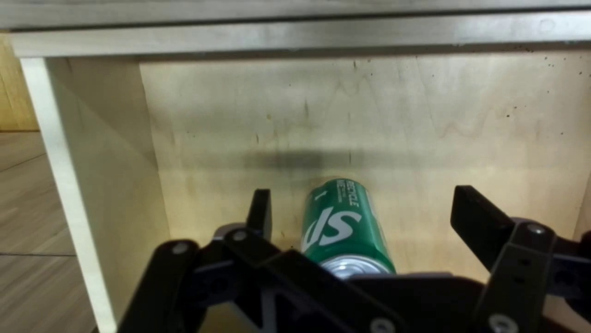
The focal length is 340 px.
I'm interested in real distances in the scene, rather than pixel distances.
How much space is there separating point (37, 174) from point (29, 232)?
24.0 cm

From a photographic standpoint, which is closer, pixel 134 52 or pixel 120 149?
pixel 134 52

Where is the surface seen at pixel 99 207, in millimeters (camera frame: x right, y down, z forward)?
(-123, 25, 211)

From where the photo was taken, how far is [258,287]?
0.322ft

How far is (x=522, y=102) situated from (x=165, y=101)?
10.33 inches

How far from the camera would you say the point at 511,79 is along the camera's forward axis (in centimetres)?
23.7

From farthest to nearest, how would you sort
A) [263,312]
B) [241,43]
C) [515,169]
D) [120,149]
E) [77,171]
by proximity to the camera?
[515,169] → [120,149] → [77,171] → [241,43] → [263,312]

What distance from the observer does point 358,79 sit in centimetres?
24.6

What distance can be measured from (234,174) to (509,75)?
0.215 metres

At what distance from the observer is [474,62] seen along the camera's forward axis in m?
0.236

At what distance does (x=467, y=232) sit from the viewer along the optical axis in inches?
5.77

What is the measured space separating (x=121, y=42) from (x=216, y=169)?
140 mm

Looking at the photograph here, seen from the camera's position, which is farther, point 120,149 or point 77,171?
point 120,149

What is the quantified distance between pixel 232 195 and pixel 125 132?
0.307 ft

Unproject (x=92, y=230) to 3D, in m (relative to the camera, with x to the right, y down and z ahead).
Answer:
(-0.123, 0.038, 0.204)

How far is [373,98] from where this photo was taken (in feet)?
0.821

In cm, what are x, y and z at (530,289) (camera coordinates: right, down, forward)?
(5.7, 3.0, 8.3)

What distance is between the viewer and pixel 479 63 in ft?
0.774

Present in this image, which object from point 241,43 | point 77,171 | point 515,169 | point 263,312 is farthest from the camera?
point 515,169

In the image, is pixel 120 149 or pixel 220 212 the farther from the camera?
pixel 220 212

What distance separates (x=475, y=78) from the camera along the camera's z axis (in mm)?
240

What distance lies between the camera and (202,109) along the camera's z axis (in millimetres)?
260
